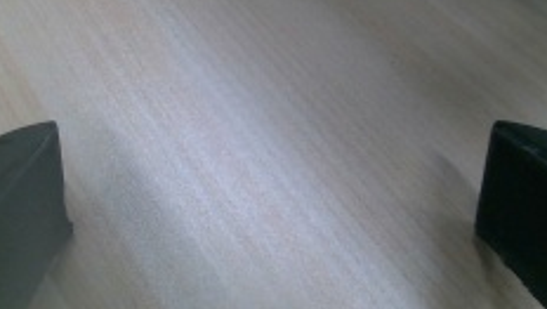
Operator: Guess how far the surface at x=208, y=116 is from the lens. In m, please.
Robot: It's roughly 0.112 meters from the lens.
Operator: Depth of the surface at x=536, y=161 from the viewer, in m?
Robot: 0.079 meters from the camera.
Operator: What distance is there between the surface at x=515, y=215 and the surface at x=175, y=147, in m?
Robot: I get 0.064 meters.
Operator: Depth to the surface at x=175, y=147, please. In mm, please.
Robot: Roughly 109 millimeters.
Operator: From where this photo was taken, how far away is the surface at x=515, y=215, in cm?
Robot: The surface at x=515, y=215 sits about 8.5 centimeters away.
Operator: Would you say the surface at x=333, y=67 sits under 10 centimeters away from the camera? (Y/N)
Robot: N
